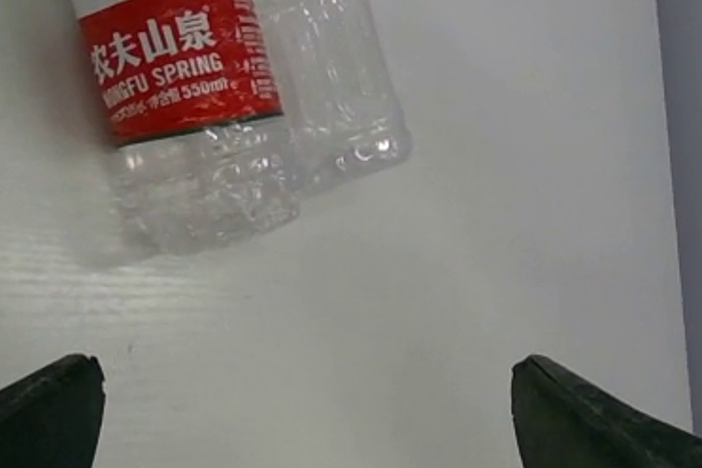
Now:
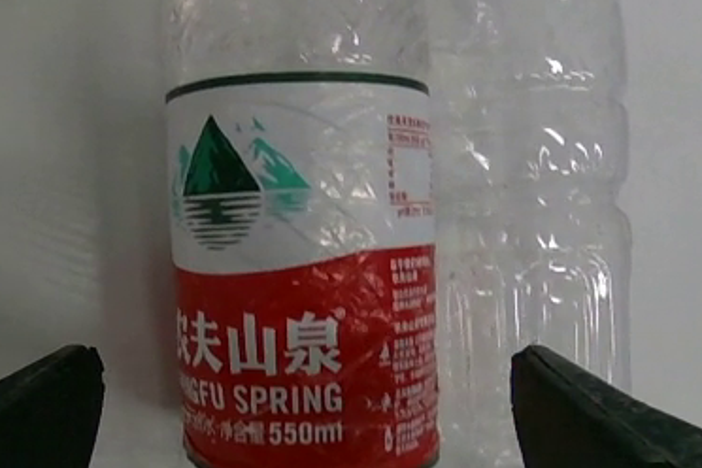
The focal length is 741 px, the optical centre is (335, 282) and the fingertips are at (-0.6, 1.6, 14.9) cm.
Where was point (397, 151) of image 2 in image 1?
out of view
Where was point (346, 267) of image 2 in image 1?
out of view
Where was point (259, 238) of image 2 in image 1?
out of view
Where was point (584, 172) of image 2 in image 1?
out of view
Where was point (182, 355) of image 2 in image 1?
[105, 77]
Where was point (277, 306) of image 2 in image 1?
[167, 10]
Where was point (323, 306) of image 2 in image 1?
[195, 5]
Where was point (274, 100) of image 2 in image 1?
out of view
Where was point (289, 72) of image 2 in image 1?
out of view
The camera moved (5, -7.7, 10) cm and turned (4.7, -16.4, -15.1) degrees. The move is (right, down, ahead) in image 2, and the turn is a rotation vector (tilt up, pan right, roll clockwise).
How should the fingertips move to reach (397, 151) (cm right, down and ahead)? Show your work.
Match in image 1: out of view, so can't triangulate
Depth ≈ 16.0 cm
Right of the camera = (x − centre x) × depth / focal length = (397 − 335) × 16.0 / 741 = 1.3 cm
Down from the camera = (y − centre y) × depth / focal length = (151 − 282) × 16.0 / 741 = -2.8 cm
Offset = (right, down, depth) − fingertips = (1.3, -2.8, 16.0) − (-0.6, 1.6, 14.9) = (1.9, -4.4, 1.1) cm
Between the fingers? no
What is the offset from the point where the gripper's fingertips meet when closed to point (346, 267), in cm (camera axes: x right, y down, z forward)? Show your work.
Match in image 1: out of view, so can't triangulate
Depth ≈ 15.5 cm
Right of the camera = (x − centre x) × depth / focal length = (346 − 335) × 15.5 / 741 = 0.2 cm
Down from the camera = (y − centre y) × depth / focal length = (267 − 282) × 15.5 / 741 = -0.3 cm
Offset = (right, down, depth) − fingertips = (0.2, -0.3, 15.5) − (-0.6, 1.6, 14.9) = (0.8, -1.9, 0.6) cm
Between the fingers? no
